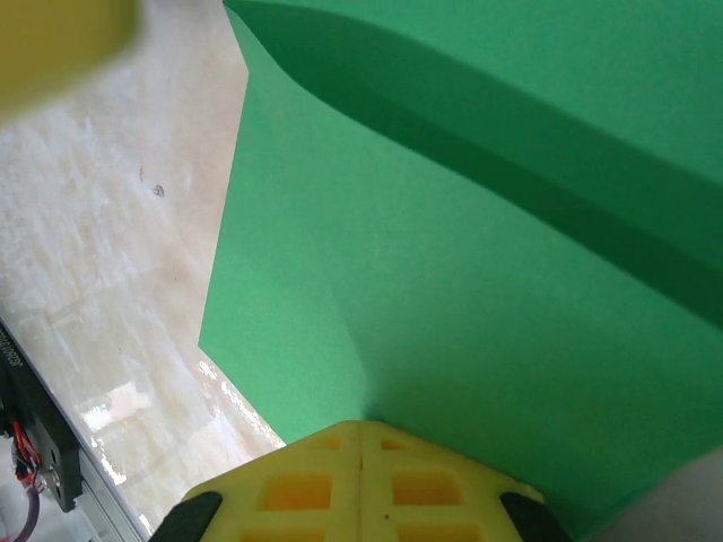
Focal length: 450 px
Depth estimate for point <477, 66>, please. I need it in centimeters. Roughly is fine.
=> Approximately 6 cm.
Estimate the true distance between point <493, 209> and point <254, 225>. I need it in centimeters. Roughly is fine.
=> Around 6 cm.
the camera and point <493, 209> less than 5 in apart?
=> Yep.
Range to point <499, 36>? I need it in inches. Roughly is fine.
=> About 2 in.
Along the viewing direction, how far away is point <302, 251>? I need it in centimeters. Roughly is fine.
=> 9 cm.
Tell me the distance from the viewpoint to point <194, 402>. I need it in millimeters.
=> Close to 139 mm.
